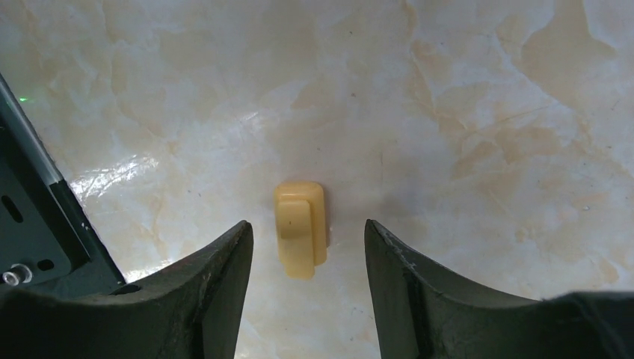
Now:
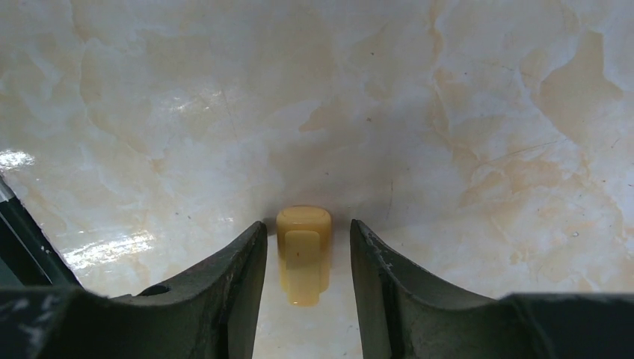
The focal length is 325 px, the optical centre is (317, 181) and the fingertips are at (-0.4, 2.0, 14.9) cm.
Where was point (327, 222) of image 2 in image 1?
[319, 193]
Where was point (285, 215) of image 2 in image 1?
[279, 188]
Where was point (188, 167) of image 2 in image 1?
[196, 147]
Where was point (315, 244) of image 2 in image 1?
[306, 213]
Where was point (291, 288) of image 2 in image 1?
[286, 258]
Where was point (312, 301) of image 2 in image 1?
[307, 273]
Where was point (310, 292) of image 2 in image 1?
[304, 263]
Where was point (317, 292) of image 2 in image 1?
[312, 264]
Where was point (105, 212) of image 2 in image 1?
[130, 191]
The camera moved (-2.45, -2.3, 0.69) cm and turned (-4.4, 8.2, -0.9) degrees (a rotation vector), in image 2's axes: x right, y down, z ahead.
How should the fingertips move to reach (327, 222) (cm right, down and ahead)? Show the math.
In image 1: (319, 193)
Lens distortion: small
Without the rotation = (319, 193) rotated by (4.4, -8.2, 0.9) degrees = (272, 168)
Shift in x = 272 - 327 = -55 px
Pixels from centre = 272 - 317 = -45 px
Depth = (focal length × move right - pixels from centre × move ahead) / shift = (325 × (-2.45) - (-45) × 0.69) / (-55) = (-796.25 - (-31.05)) / (-55) = -765.2 / (-55) = 13.9 cm
Right of the camera = (x - centre x) × depth / focal length = (327 - 317) × 13.9 / 325 = 0.4 cm
Down from the camera = (y - centre y) × depth / focal length = (222 - 181) × 13.9 / 325 = 1.8 cm
From the fingertips = (right, down, depth) - fingertips = (0.4, 1.8, 13.9) - (-0.4, 2.0, 14.9) = (0.8, -0.2, -1.0) cm
Would the fingertips close on that exact spot? yes
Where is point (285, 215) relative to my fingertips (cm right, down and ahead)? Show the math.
In image 1: (279, 188)
Lens distortion: small
Without the rotation = (279, 188) rotated by (4.4, -8.2, 0.9) degrees = (231, 162)
Shift in x = 231 - 285 = -54 px
Pixels from centre = 231 - 317 = -86 px
Depth = (focal length × move right - pixels from centre × move ahead) / shift = (325 × (-2.45) - (-86) × 0.69) / (-54) = (-796.25 - (-59.34)) / (-54) = -736.91 / (-54) = 13.6 cm
Right of the camera = (x - centre x) × depth / focal length = (285 - 317) × 13.6 / 325 = -1.3 cm
Down from the camera = (y - centre y) × depth / focal length = (215 - 181) × 13.6 / 325 = 1.4 cm
From the fingertips = (right, down, depth) - fingertips = (-1.3, 1.4, 13.6) - (-0.4, 2.0, 14.9) = (-0.9, -0.6, -1.3) cm
Would the fingertips close on that exact spot? maybe
